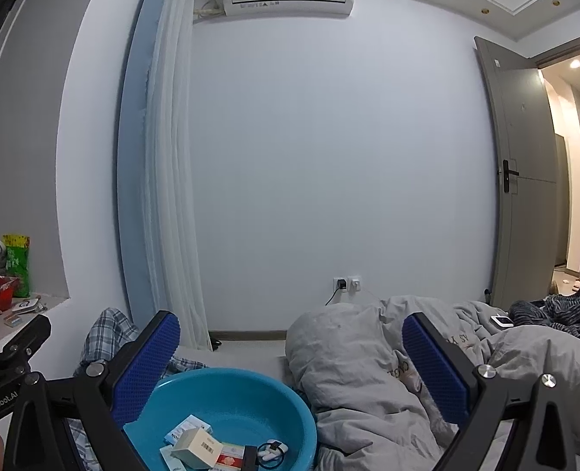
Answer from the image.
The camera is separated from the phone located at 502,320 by twenty-one inches.
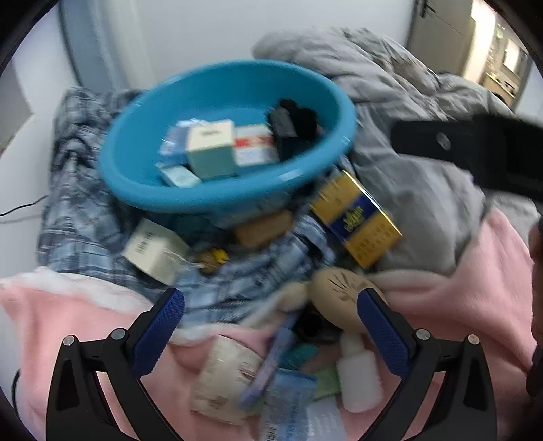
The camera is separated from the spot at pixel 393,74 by thirteen inches.
